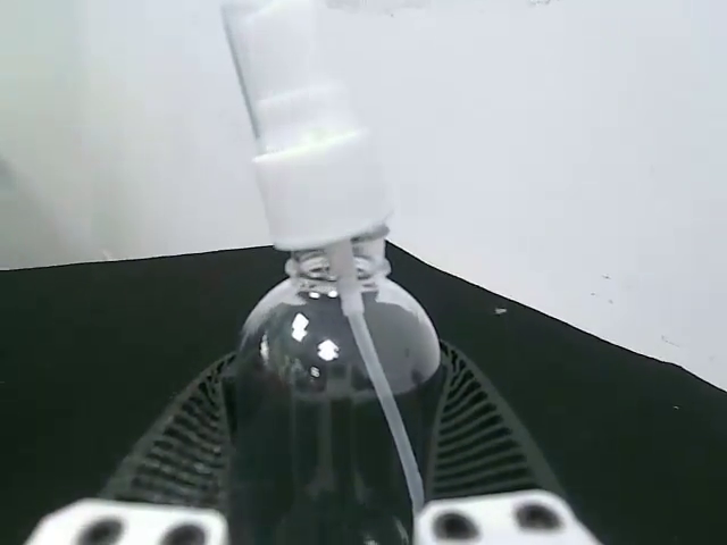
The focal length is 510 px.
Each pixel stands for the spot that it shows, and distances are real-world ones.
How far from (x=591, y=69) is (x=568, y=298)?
16.1 cm

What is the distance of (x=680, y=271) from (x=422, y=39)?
27.0 cm

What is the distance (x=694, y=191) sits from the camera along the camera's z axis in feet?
1.05

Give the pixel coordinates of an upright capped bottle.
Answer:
(331,375)

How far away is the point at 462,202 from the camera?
1.459 ft

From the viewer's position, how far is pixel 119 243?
1.14 metres

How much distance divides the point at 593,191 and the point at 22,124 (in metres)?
1.45

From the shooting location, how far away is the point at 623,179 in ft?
1.14

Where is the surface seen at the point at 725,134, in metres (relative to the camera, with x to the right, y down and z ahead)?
(0.216, -0.077, 0.302)

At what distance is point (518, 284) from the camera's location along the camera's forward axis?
1.369 feet

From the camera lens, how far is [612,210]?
357 mm

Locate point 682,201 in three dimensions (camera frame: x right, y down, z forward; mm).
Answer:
(205, -40, 326)

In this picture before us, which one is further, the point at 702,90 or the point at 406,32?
the point at 406,32

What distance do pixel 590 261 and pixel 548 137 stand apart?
9.5 cm

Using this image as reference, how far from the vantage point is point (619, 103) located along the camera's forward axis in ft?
1.12

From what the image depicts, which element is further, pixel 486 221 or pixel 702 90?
pixel 486 221

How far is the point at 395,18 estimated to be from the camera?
0.45 metres
